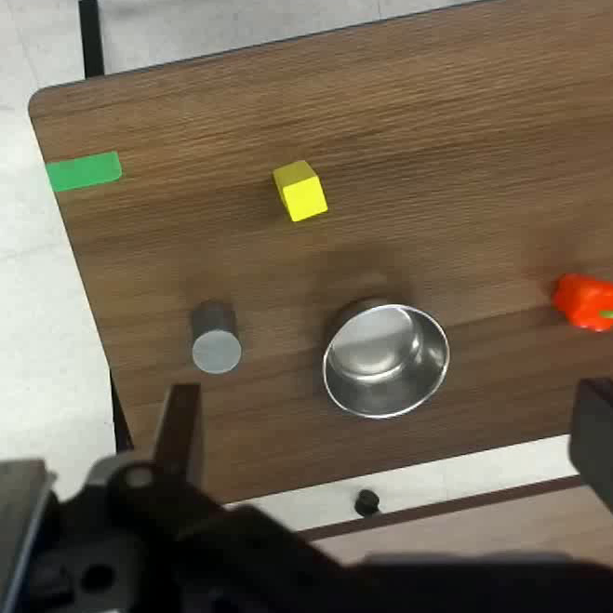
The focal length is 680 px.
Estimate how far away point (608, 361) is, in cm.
71.9
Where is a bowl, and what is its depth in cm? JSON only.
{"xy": [384, 362], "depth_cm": 70.2}
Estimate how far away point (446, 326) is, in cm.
68.1
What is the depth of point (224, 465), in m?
0.726
